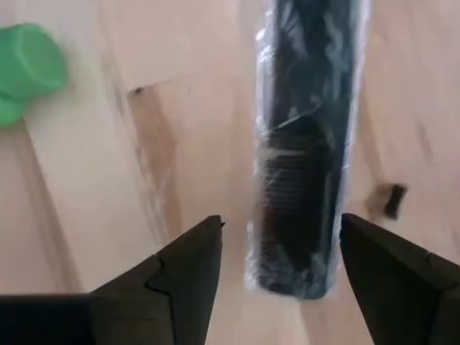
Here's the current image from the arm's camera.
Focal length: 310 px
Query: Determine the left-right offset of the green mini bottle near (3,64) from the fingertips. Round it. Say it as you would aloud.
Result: Left four inches.
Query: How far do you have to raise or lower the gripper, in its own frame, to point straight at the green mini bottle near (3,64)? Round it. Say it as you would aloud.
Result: Up two inches.
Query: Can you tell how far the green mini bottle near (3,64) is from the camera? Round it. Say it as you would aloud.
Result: Four inches.
